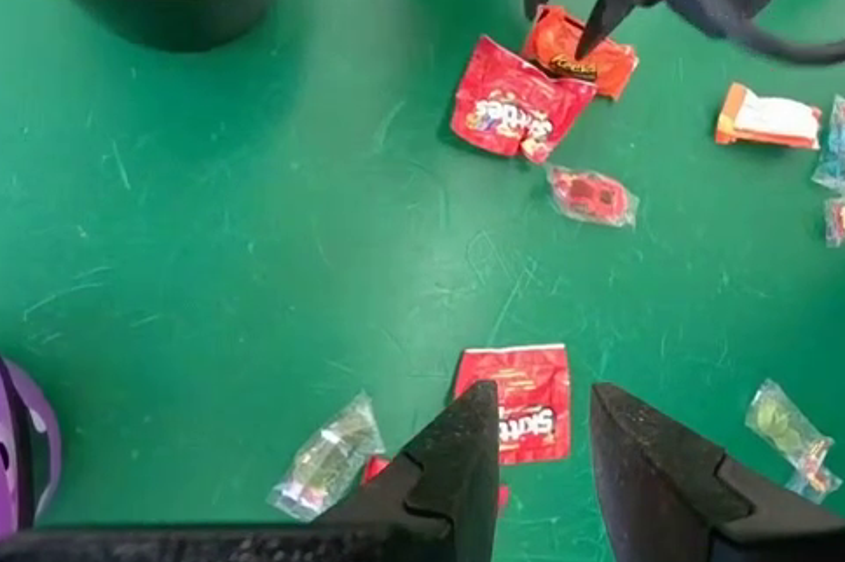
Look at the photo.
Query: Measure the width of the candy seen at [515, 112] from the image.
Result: 7.1 cm
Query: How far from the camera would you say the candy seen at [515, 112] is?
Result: 34.3 cm
